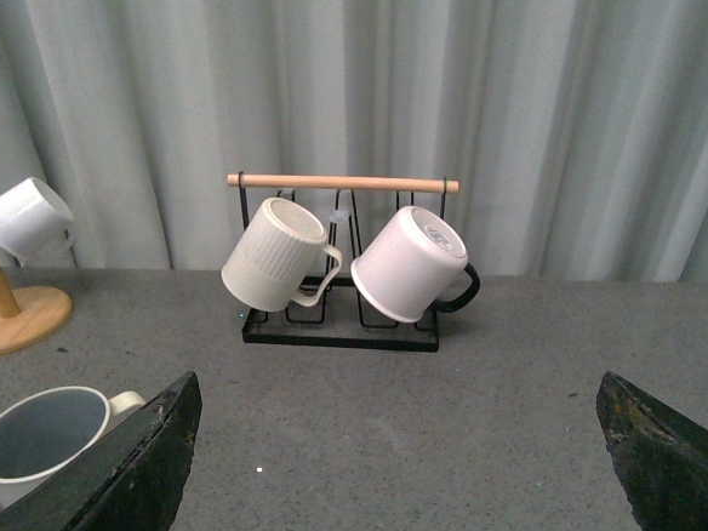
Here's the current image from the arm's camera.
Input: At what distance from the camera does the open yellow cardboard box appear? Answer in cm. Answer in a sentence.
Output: There isn't an open yellow cardboard box in this view.
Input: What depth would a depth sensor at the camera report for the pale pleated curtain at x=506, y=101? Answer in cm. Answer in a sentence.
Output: In camera coordinates, the pale pleated curtain at x=506, y=101 has a depth of 60.7 cm.
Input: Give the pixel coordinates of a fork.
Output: I'd need a view that shows the fork, and this one doesn't.
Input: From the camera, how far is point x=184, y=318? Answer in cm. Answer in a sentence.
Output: The z-distance from the camera to point x=184, y=318 is 59.3 cm.
